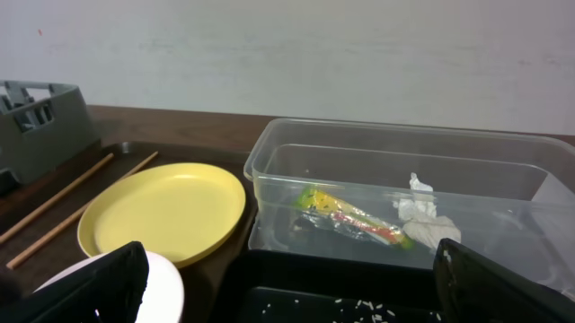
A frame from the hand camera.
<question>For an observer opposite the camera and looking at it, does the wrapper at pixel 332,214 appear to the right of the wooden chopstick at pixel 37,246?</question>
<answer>no</answer>
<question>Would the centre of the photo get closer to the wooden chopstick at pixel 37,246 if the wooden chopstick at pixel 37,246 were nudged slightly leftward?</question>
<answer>no</answer>
